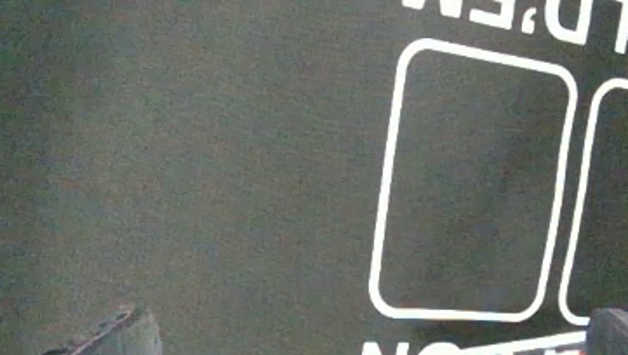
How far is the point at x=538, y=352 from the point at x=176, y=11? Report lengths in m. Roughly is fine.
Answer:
About 0.17 meters.
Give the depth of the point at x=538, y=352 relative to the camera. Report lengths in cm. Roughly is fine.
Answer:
Its depth is about 27 centimeters.
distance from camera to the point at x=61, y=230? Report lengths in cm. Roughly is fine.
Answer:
The camera is 22 centimeters from the point at x=61, y=230.
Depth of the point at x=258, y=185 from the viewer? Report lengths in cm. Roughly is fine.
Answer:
Depth: 24 centimeters.
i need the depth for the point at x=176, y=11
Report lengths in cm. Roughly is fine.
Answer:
It's about 23 centimeters away.
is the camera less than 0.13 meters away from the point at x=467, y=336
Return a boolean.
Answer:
false
